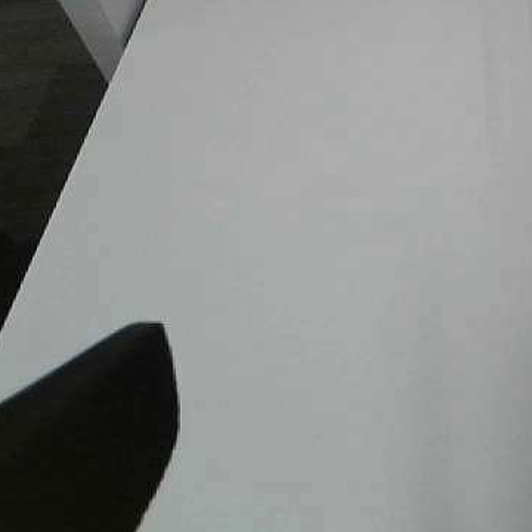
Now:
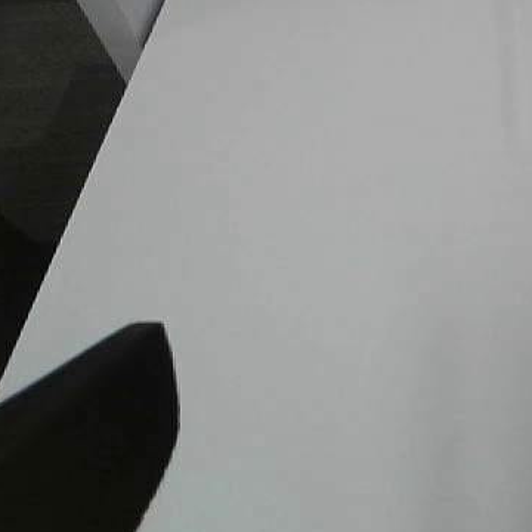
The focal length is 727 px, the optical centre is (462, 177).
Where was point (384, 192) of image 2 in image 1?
[369, 193]
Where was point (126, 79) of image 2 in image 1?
[107, 78]
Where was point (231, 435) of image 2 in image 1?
[214, 437]
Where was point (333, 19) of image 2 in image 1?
[317, 20]
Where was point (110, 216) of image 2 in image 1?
[91, 217]
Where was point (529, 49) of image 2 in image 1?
[514, 50]
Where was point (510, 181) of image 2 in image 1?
[494, 181]
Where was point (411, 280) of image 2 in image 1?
[395, 280]
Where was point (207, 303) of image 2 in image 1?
[190, 305]
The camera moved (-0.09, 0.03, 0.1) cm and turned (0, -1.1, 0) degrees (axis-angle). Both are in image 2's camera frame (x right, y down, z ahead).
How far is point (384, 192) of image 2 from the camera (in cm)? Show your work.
Match in image 1: (369, 193)
Lens distortion: small
Without the rotation = (369, 193) rotated by (0, 1.1, 0) degrees = (383, 193)
Disparity in x = 383 - 384 = -1 px, too small to triangulate
Depth by eye: about 46.1 cm
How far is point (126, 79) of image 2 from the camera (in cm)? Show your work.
Match in image 1: (107, 78)
Lens distortion: small
Without the rotation = (107, 78) rotated by (0, 1.1, 0) degrees = (124, 79)
Disparity in x = 124 - 126 = -2 px, too small to triangulate
Depth by eye: about 61.8 cm
